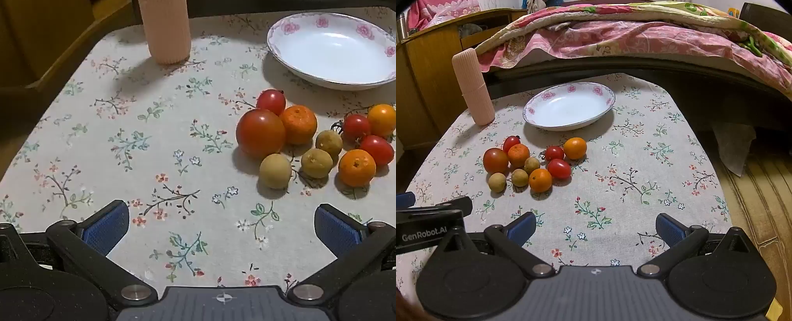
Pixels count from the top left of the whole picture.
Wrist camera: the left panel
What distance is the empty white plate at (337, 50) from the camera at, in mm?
Around 334 mm
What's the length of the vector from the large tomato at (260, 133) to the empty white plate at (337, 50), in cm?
Around 21.0 cm
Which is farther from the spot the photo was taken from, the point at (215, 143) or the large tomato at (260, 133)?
The point at (215, 143)
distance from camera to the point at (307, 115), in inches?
Around 9.6 in
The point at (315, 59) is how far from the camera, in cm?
Around 32.8 cm
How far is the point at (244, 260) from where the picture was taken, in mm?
Around 198 mm
